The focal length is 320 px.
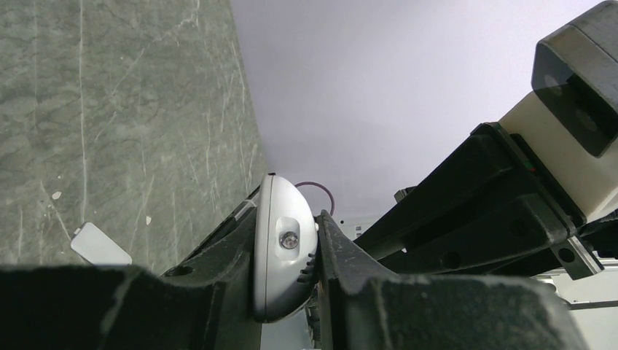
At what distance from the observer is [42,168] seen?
246 millimetres

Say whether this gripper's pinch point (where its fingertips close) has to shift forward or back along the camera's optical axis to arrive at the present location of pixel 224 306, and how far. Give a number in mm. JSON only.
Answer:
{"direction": "back", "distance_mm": 88}

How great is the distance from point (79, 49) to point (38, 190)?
0.463ft

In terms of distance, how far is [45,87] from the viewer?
0.258 m

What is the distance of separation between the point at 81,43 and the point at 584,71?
375 millimetres

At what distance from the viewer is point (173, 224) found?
0.395m

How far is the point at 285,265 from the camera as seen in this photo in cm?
9.0

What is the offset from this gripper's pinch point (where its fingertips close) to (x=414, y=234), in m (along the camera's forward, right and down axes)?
(0.011, 0.060, 0.012)

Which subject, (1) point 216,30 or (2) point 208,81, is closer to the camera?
(2) point 208,81

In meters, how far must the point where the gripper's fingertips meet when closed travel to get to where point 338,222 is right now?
0.676

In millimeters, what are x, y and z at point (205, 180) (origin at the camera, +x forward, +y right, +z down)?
(484, -158, 5)

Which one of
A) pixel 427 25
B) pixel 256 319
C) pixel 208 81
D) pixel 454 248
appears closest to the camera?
pixel 256 319

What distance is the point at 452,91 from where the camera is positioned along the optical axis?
68.4 cm

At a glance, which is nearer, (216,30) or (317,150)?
(216,30)

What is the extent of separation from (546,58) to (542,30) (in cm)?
68.7

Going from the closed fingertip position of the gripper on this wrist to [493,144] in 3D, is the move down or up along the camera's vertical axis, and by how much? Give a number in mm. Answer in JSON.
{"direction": "up", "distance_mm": 32}

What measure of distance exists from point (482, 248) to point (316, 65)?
64.5 cm

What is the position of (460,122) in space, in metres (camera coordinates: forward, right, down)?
(0.699, 0.339, -0.123)

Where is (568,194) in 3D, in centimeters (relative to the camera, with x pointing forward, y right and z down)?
(13.0, 10.9, 0.7)

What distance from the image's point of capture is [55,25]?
0.273 m

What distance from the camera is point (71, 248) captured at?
0.853ft

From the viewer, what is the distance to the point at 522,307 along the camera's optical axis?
0.107 feet

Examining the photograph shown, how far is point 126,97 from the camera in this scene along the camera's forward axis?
1.131 ft

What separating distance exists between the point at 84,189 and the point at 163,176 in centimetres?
11.1

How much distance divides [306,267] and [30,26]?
1.026 ft

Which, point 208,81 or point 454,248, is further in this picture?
point 208,81

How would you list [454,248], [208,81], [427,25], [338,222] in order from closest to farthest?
[454,248] < [208,81] < [427,25] < [338,222]
